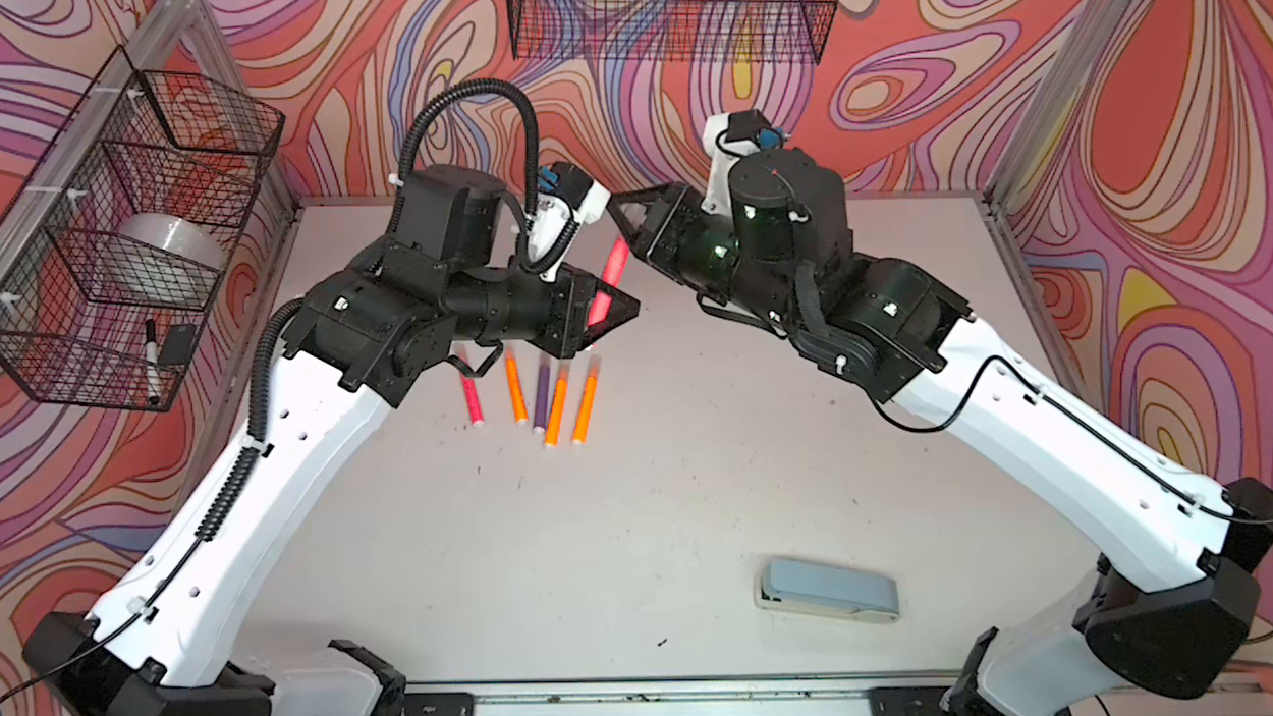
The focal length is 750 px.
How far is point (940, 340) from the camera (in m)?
0.46
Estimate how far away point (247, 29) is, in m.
1.03
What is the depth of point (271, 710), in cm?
45.8
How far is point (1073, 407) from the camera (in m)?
0.45
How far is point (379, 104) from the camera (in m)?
1.14
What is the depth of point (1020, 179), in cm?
123.5
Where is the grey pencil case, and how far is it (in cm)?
(822, 588), 79.9 cm
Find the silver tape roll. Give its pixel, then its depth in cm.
(169, 258), 71.3 cm
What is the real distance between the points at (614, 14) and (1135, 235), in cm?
74.3
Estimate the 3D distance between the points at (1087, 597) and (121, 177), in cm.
95.0
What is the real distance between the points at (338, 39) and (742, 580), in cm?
88.7
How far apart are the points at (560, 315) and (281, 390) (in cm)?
20.5
